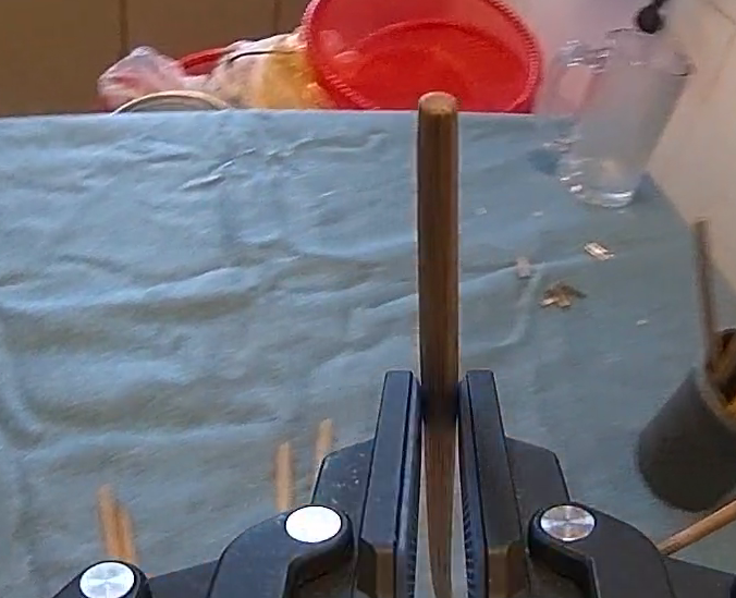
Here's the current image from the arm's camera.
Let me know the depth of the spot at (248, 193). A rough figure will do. 53 cm.
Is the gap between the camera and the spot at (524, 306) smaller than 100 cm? Yes.
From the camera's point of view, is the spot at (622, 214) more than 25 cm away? Yes.
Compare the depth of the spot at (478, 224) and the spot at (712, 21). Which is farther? The spot at (712, 21).
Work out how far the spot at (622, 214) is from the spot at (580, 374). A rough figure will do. 20 cm.
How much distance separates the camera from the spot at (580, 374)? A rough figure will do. 46 cm.
